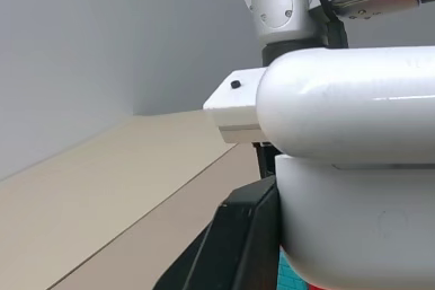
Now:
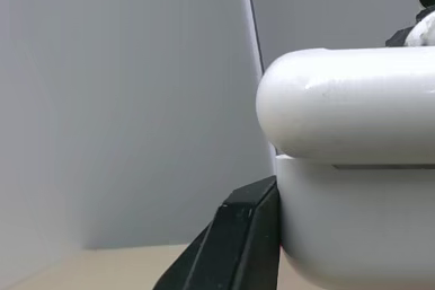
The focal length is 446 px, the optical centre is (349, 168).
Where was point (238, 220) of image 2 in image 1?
on the gripper
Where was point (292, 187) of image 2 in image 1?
moved
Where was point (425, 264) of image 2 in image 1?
moved
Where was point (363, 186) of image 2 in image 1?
moved
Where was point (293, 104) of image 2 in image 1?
moved
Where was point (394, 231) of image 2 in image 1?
moved
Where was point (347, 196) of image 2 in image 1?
moved
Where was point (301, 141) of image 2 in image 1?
moved
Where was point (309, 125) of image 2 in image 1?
moved
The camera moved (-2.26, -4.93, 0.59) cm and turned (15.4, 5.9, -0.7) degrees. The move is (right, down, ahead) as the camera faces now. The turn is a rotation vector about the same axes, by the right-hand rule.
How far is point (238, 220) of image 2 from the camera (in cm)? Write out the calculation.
Match in image 1: it moves with the camera, so can't triangulate
Depth ≈ 7.7 cm
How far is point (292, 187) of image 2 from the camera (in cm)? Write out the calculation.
Match in image 1: it moved, so can't triangulate
Depth ≈ 9.1 cm
